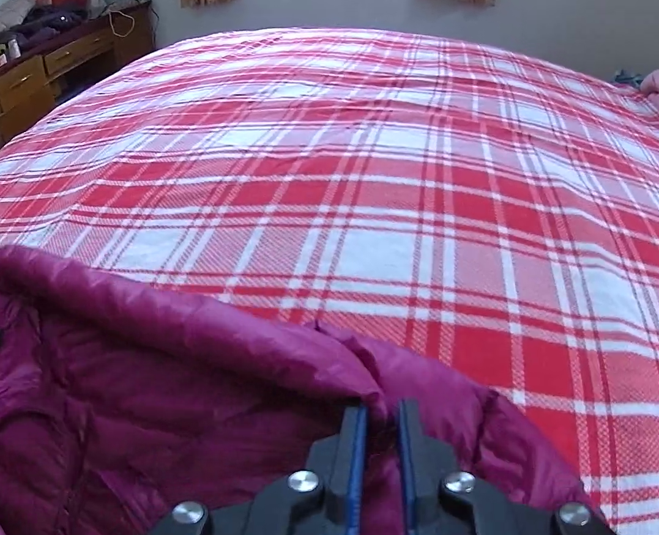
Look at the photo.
Prompt: Distance, the point at (360, 236) to the jacket near (114, 418)?
Response: approx. 18.3 cm

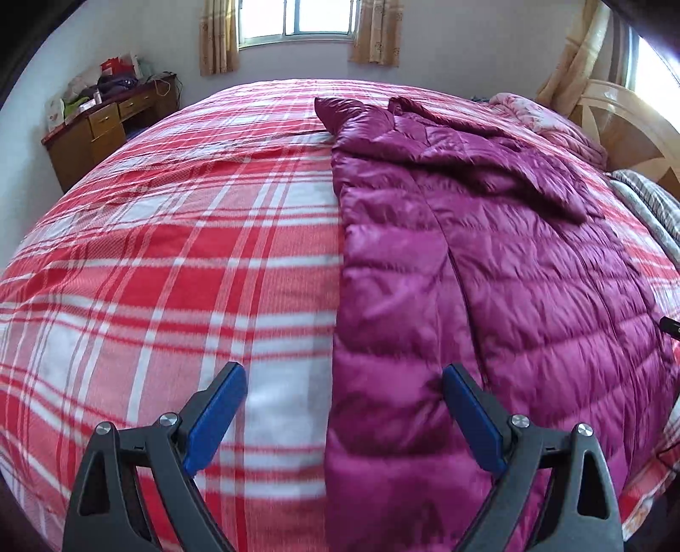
Prompt: Distance, the point at (312, 105) to the red-and-white plaid cover near (169, 254)?
Response: approx. 53.9 cm

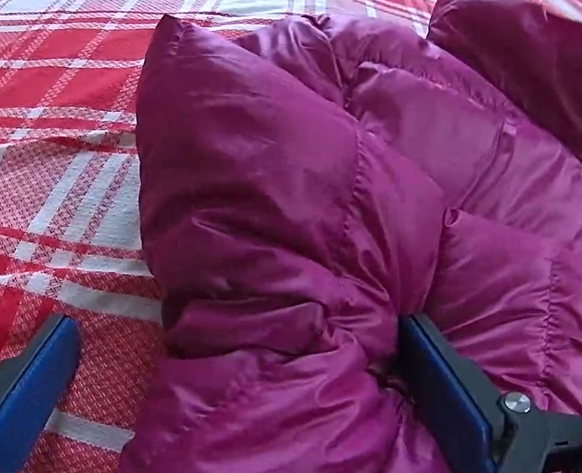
Prompt: Distance, the point at (317, 27) to the point at (231, 118)?
Response: approx. 7.9 cm

